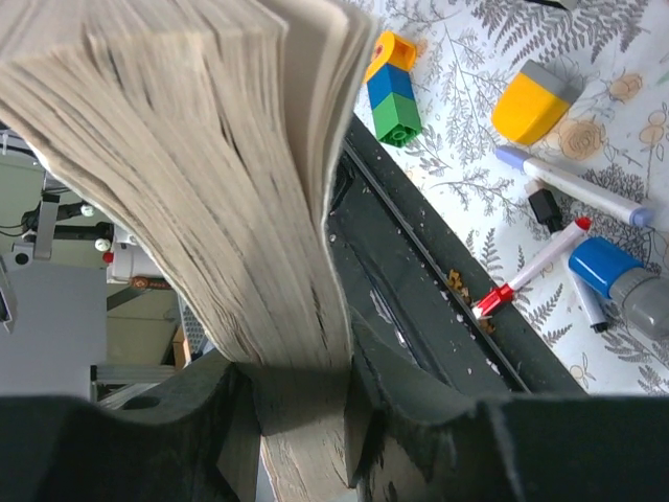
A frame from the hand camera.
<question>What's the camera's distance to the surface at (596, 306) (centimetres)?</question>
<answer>30 centimetres</answer>
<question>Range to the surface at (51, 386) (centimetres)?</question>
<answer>206 centimetres</answer>
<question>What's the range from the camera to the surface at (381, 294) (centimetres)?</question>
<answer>47 centimetres</answer>
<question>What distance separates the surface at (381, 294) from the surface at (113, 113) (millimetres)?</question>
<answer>412 millimetres</answer>
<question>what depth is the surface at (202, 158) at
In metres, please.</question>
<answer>0.08 metres</answer>
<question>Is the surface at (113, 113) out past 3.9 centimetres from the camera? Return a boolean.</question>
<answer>true</answer>
